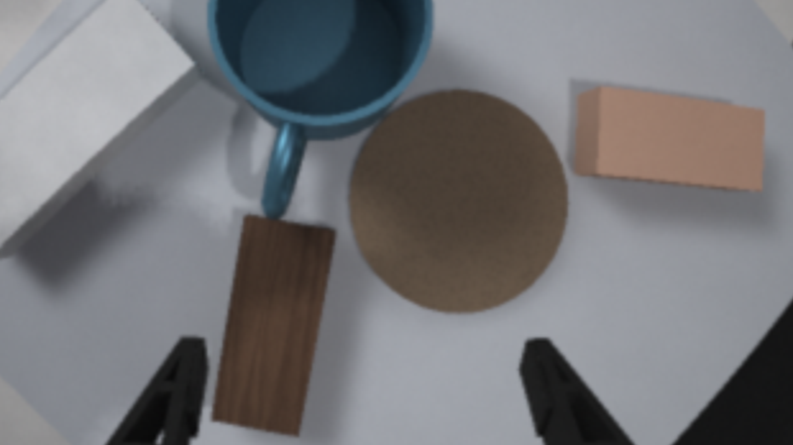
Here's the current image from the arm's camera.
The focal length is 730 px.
Does reaching the block seen at <272, 323> mean moving the hand left or right? -> left
Please estimate how far the block seen at <272, 323> lies ahead of the gripper tips along its pointing axis. -> around 135 mm
How much does the wrist need to advance for the fingertips to be even with the block seen at <62, 126>? -> around 172 mm
